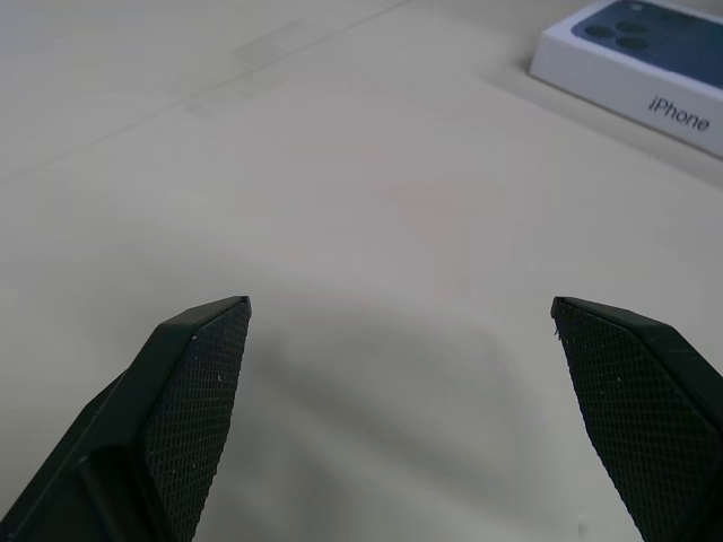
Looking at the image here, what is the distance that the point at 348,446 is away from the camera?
122mm

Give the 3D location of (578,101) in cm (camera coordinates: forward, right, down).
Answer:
(25.4, 12.4, -9.9)

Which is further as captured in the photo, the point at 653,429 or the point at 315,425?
the point at 315,425

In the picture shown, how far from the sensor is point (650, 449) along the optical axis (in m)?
0.069

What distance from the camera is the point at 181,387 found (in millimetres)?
66

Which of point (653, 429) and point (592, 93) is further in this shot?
point (592, 93)

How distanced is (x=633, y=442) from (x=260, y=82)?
263 mm

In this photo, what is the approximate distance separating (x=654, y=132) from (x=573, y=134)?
4.4cm

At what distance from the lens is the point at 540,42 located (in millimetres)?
258

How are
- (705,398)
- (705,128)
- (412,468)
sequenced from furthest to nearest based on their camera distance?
1. (705,128)
2. (412,468)
3. (705,398)

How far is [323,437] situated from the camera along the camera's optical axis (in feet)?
0.401

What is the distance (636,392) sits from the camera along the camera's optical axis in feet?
0.235

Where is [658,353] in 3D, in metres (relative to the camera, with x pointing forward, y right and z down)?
(0.069, 0.046, 0.012)

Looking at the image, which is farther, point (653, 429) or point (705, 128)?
point (705, 128)

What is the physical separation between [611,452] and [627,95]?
0.226 m

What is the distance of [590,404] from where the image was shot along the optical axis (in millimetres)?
86

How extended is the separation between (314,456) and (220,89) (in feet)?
0.741

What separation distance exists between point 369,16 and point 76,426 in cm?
33.5

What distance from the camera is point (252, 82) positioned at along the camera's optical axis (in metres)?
0.267

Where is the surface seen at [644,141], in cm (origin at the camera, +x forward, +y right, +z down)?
(23.2, 14.8, -7.0)

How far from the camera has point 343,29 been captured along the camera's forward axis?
0.307 metres

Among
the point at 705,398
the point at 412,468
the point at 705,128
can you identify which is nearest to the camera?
the point at 705,398

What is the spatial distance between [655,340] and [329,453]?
8.4 centimetres
